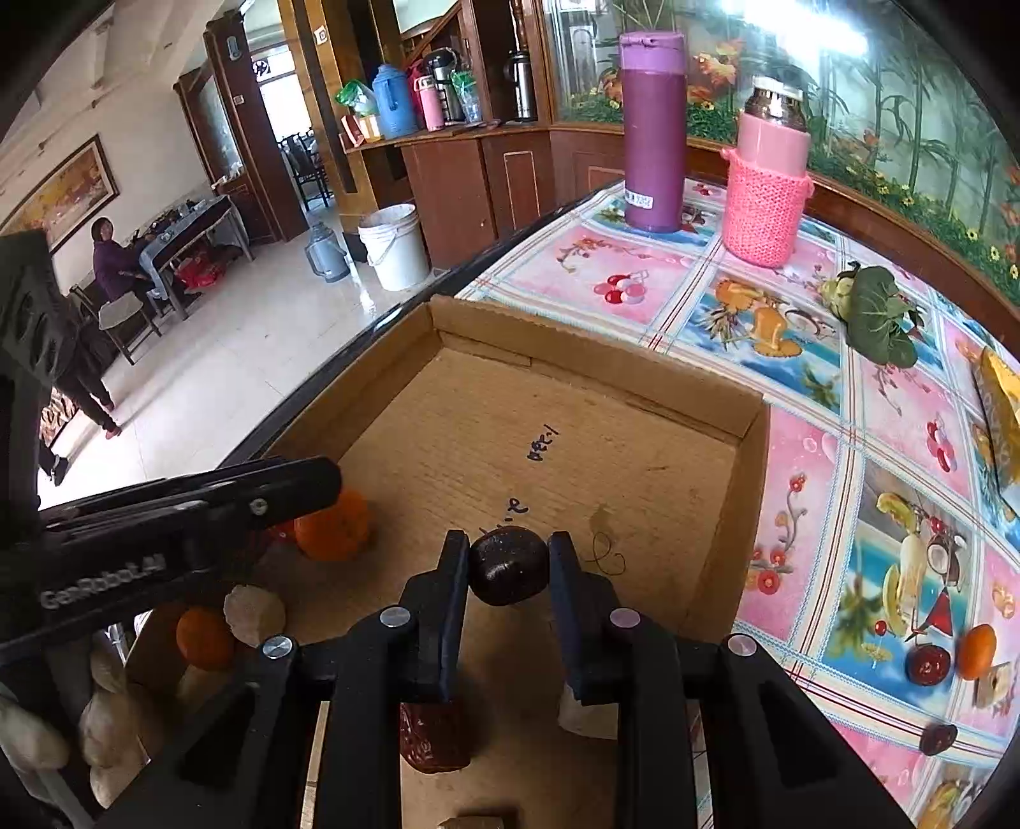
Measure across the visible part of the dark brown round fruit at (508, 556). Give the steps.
Physical size ~ 2.4 cm
Edges: (508, 526), (508, 604)
Size in pixels = 604 - 526 = 78 px
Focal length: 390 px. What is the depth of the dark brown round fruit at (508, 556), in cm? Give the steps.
Depth = focal length * physical size / size in pixels = 390 * 2.4 / 78 = 12.0 cm
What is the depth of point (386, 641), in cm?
6.9
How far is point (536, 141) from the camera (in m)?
1.058
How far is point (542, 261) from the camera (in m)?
0.314
